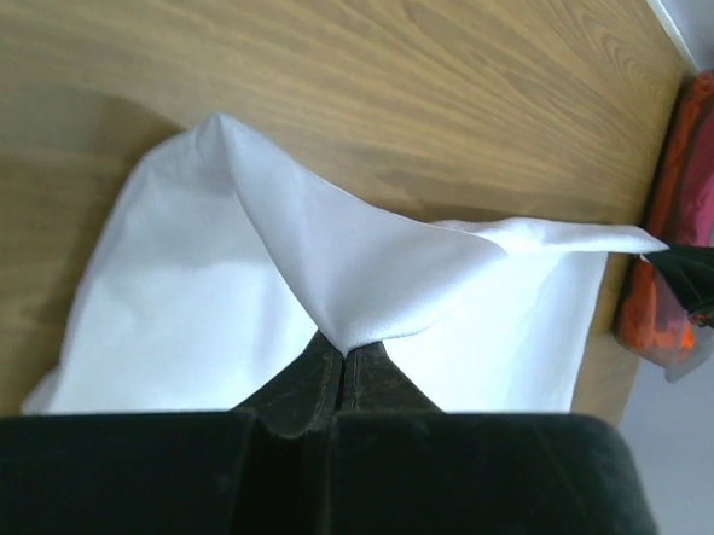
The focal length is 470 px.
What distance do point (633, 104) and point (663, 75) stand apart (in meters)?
0.086

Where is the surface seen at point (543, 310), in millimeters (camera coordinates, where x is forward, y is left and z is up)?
(484, -193, -45)

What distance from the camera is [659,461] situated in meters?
0.839

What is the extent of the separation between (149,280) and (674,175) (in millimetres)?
642

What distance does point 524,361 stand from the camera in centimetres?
48.4

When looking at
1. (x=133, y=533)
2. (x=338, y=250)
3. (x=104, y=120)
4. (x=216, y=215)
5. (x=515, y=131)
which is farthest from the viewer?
(x=515, y=131)

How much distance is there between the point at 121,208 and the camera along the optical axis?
18.7 cm

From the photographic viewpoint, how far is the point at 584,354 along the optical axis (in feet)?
1.991

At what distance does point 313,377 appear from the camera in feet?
0.307

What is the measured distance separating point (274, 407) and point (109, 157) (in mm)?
147

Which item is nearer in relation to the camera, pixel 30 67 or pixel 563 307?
pixel 30 67

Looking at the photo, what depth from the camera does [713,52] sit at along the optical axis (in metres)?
0.573

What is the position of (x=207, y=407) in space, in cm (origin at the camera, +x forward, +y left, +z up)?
(23.7, 7.5, -7.0)

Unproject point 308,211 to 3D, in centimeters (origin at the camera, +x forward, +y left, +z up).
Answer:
(16.2, 1.6, 1.9)

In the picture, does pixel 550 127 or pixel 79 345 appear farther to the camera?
pixel 550 127

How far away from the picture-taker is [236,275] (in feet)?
0.753

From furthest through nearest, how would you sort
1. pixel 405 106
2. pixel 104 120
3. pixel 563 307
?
pixel 563 307 → pixel 405 106 → pixel 104 120

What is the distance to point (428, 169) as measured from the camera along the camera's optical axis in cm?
30.8

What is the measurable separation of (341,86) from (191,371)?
161 millimetres

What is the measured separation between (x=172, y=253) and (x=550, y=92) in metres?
0.331

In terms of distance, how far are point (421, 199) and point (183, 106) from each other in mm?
163

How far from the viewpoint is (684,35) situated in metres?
0.553

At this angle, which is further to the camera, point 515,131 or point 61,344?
point 515,131
